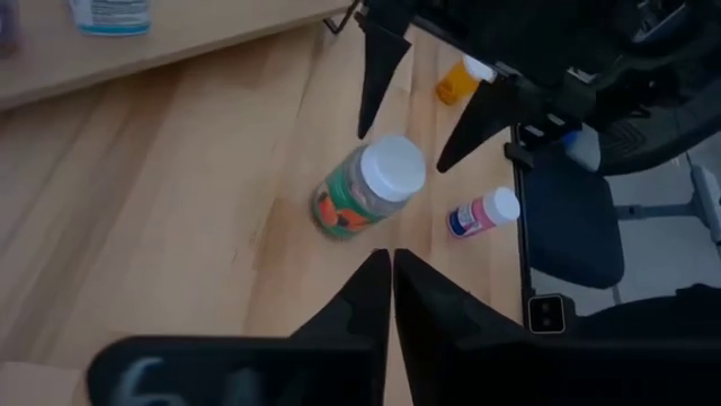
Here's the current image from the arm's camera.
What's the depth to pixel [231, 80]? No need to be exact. ~14 inches
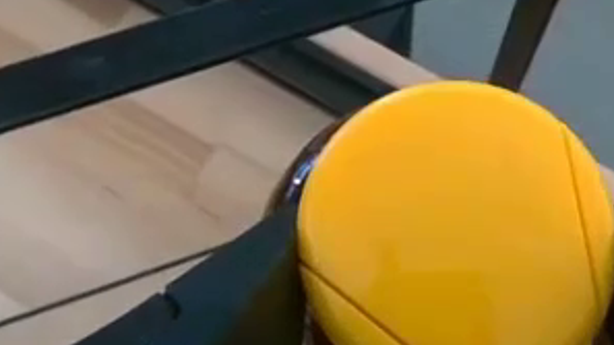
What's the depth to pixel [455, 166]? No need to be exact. ~4 inches
